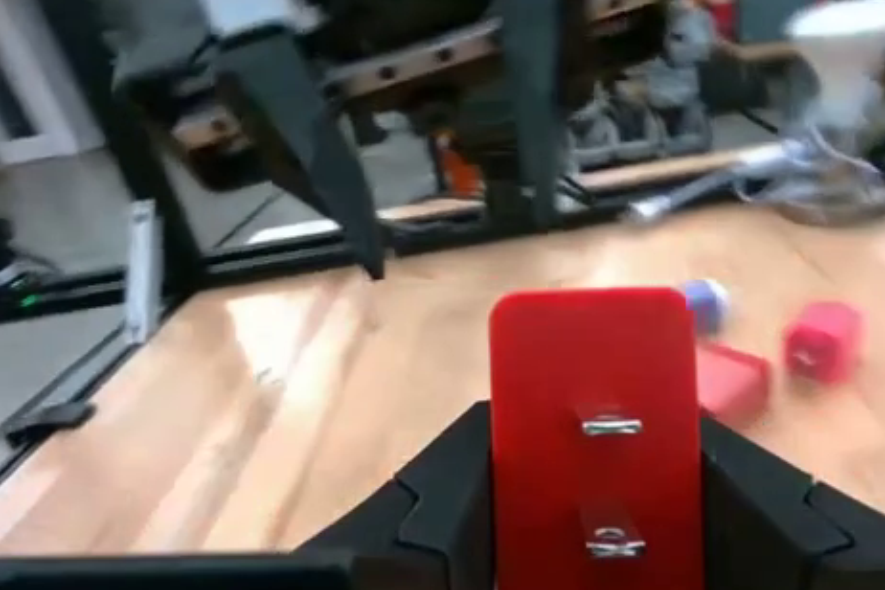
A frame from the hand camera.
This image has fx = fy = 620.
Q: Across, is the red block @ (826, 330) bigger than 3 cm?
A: Yes
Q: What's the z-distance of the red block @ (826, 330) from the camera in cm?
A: 35.5
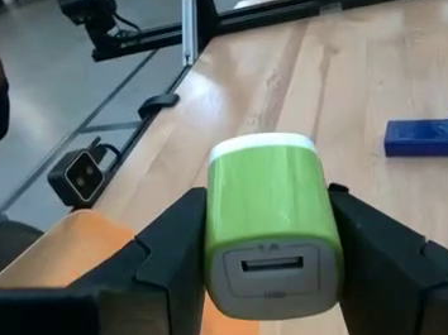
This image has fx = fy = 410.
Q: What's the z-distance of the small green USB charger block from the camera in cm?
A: 8.0
